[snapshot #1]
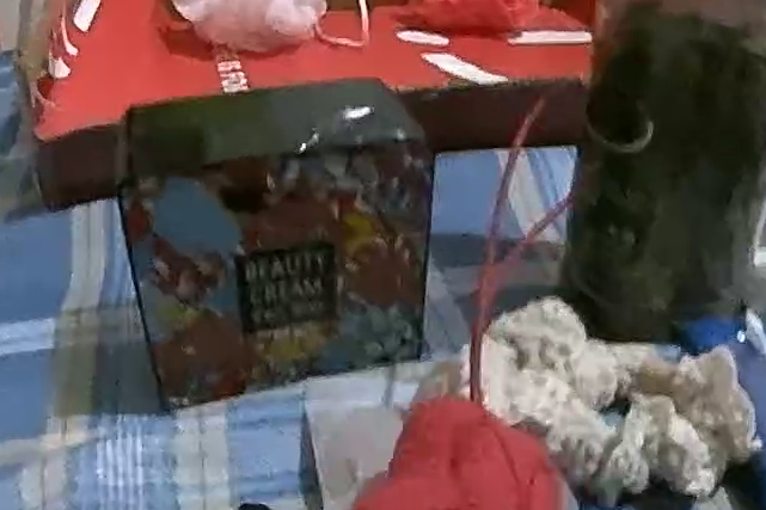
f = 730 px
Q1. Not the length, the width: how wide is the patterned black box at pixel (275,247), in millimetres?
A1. 68 mm.

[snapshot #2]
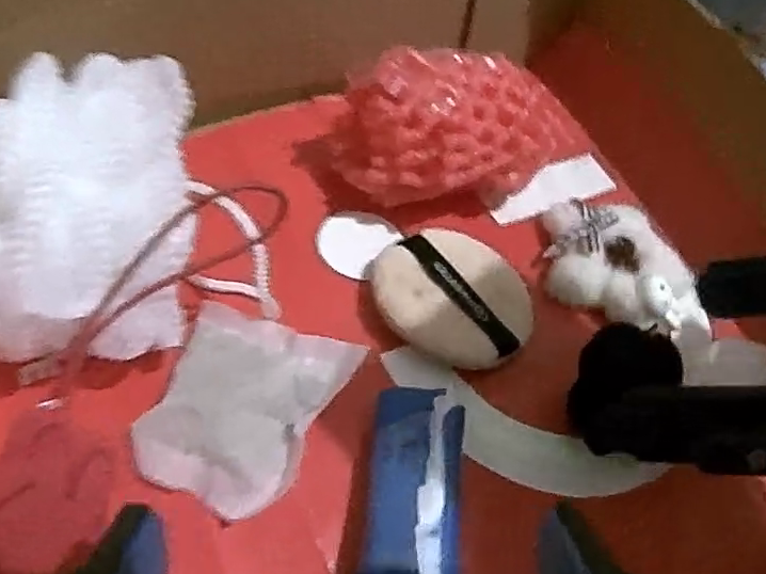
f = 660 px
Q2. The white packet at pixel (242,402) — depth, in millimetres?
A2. 181 mm.

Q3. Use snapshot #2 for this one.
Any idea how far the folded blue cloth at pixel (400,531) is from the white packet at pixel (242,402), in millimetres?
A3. 56 mm.

